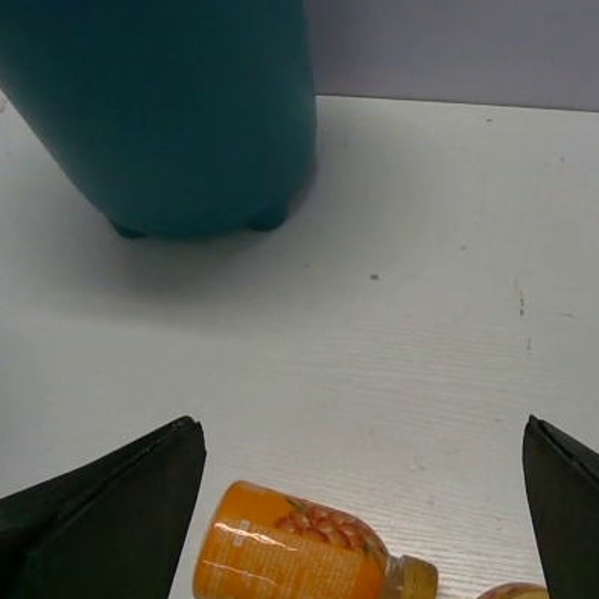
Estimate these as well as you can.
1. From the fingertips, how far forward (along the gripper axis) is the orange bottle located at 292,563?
About 0.9 inches along the axis.
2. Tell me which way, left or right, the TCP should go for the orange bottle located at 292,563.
That's left.
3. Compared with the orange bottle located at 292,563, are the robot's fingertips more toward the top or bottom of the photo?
The robot's fingertips are closer to the top edge than the orange bottle located at 292,563.
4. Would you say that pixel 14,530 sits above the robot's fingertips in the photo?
No.
